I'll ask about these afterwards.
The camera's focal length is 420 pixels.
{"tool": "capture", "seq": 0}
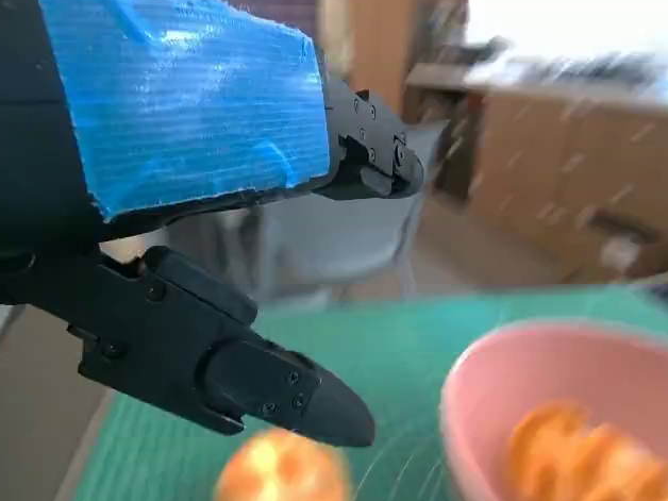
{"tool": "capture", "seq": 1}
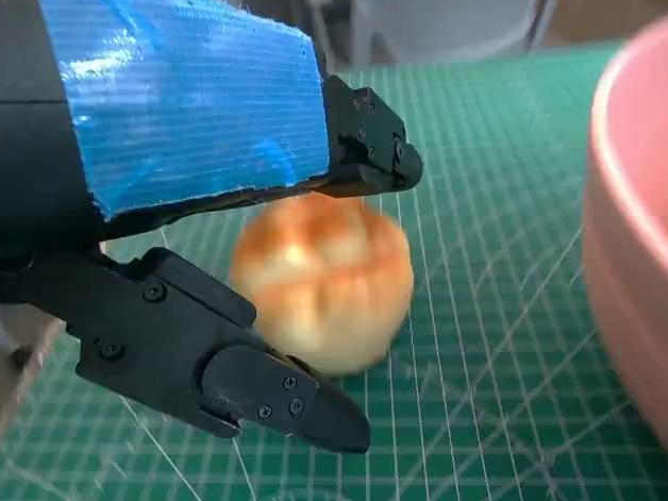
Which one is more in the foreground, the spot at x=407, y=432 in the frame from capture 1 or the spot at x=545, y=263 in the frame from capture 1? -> The spot at x=407, y=432 in the frame from capture 1.
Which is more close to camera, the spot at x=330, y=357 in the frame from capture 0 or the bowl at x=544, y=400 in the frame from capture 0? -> The bowl at x=544, y=400 in the frame from capture 0.
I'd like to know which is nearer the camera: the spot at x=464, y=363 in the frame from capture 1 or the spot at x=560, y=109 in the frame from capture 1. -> The spot at x=464, y=363 in the frame from capture 1.
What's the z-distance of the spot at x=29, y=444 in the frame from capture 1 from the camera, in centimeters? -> 15.9 centimetres.
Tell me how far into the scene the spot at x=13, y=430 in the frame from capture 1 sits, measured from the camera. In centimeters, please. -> 16.4 centimetres.
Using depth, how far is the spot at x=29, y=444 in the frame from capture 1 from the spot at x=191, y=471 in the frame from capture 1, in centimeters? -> 7.0 centimetres.
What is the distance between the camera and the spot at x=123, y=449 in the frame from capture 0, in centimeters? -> 27.5 centimetres.
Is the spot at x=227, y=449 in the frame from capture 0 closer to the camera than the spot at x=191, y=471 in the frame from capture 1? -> No.
